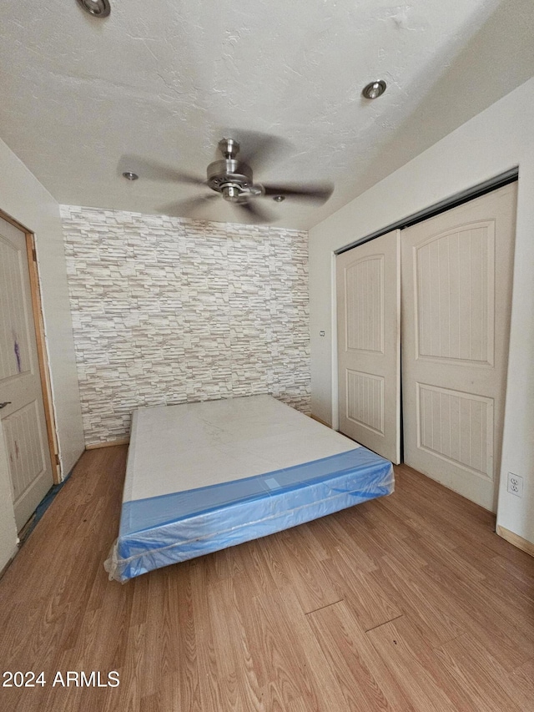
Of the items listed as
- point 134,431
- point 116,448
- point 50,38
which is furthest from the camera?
point 116,448

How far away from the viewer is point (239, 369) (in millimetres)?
3439

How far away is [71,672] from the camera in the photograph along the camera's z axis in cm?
101

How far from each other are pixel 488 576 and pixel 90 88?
125 inches

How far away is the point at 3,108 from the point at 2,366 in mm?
1460

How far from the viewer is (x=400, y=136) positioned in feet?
5.89

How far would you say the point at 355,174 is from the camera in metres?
2.24

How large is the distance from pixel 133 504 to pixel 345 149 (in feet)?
8.54

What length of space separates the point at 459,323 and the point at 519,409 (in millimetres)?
665

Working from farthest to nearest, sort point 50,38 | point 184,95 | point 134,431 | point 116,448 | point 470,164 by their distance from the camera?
1. point 116,448
2. point 134,431
3. point 470,164
4. point 184,95
5. point 50,38

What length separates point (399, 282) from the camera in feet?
7.63

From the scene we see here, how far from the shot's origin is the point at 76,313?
281 cm

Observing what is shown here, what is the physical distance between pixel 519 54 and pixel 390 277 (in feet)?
4.36

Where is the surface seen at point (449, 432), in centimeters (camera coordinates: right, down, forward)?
(138, 58, 204)

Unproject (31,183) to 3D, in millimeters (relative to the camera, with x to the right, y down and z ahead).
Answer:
(-1843, -1350, 2111)

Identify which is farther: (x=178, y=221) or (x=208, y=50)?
(x=178, y=221)

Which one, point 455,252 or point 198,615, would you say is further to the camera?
point 455,252

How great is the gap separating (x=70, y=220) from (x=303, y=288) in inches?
105

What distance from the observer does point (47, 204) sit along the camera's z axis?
2.36 metres

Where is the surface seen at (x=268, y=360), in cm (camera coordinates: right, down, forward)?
(2, 6, 356)

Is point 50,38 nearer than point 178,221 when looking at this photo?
Yes

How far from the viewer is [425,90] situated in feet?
4.71

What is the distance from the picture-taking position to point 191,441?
210cm
